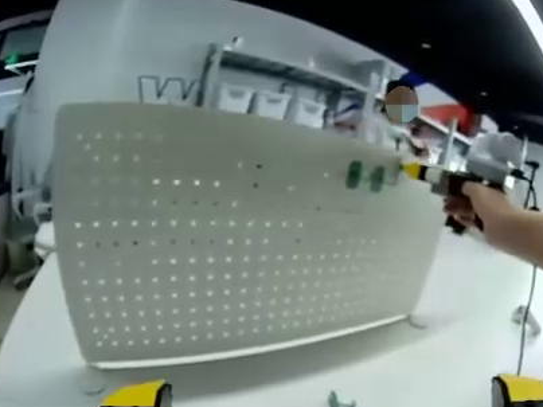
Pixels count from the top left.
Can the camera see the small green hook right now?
yes
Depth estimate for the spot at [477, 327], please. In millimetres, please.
approx. 556 millimetres
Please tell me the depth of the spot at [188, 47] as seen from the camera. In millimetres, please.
approx. 2395 millimetres
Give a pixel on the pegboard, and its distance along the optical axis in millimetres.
[217, 231], 369 millimetres
